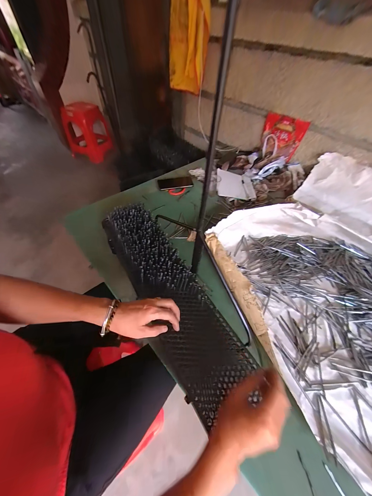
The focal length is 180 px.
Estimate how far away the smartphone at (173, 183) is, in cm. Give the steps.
Edges: (157, 185), (192, 181)
Real size across the line of sight ~ 16.2 cm
Size in the image = sqrt((192 - 157)**2 + (185 - 181)**2) = 35 px
Depth = focal length * real size / size in the image = 180 * 16.2 / 35 = 83.3 cm
